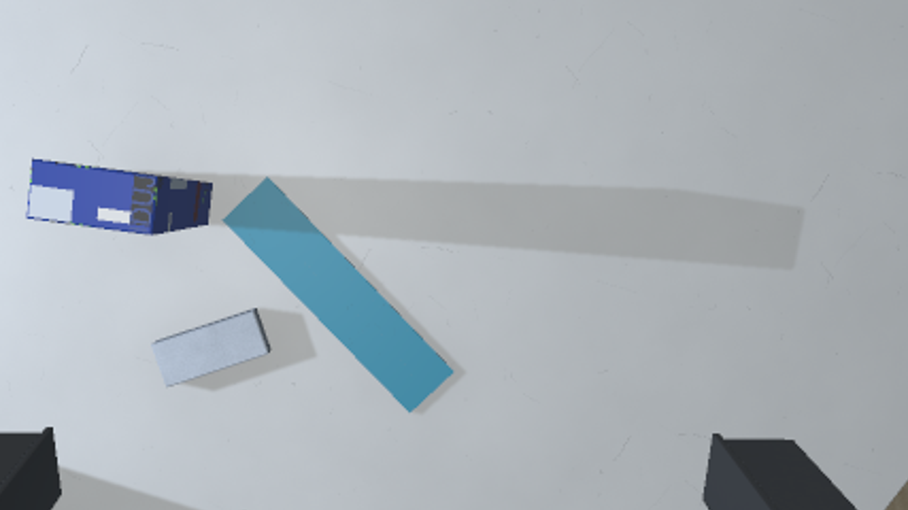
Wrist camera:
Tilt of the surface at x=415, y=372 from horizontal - 0°
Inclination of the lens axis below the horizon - 82°
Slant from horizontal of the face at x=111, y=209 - 0°
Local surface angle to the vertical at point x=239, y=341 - 90°
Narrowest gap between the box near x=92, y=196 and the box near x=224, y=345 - 48 millimetres
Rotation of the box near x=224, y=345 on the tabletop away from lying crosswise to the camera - 18°
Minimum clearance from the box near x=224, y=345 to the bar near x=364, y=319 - 19 millimetres
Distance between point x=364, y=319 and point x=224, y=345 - 73 millimetres
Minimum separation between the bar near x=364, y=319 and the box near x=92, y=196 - 7 millimetres
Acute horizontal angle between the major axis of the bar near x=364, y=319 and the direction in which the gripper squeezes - 46°
